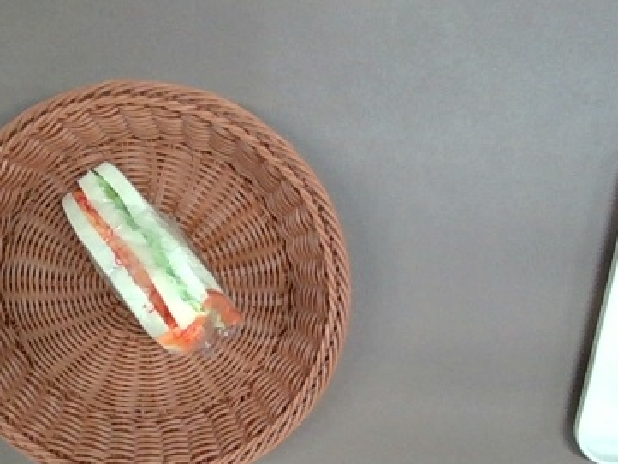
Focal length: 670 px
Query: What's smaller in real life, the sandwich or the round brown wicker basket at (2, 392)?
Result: the sandwich
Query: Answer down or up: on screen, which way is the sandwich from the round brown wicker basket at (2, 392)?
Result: up
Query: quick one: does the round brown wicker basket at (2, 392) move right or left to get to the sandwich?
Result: right
